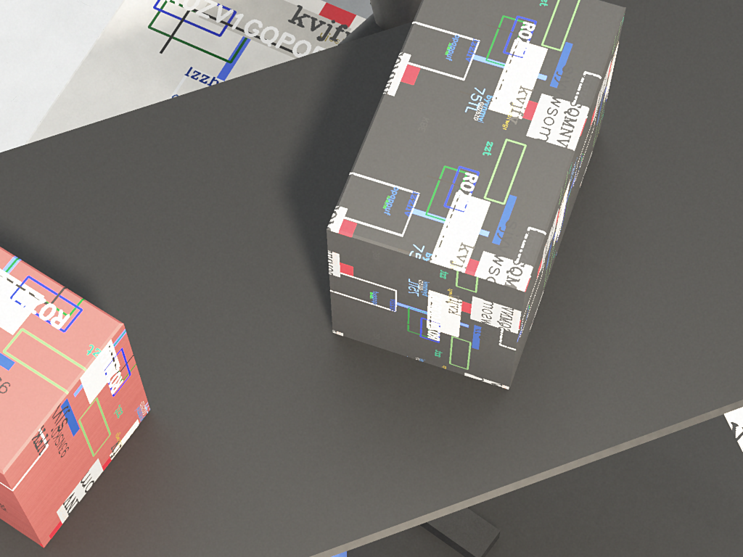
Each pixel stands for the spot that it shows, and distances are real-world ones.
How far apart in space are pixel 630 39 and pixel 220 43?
0.404 metres

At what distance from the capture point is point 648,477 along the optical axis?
3.021 feet

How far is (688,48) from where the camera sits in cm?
69.5

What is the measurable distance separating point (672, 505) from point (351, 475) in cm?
34.0

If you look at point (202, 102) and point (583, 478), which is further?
point (583, 478)

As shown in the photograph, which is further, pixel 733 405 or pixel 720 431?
pixel 720 431

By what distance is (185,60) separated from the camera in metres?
1.046

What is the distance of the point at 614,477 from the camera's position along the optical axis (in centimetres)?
92.1

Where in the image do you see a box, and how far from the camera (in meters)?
(470, 179), 0.577 meters

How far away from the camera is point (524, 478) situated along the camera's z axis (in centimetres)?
61.7

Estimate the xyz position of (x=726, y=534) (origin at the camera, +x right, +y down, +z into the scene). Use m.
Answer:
(0.180, 0.130, 0.907)

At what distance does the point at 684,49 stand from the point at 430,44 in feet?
0.458

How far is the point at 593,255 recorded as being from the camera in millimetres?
655

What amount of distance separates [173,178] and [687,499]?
1.221 feet

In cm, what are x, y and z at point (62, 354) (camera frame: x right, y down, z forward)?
(-9.7, 2.4, 55.9)

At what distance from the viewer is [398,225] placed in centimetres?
57.0

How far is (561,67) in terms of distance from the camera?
596 millimetres
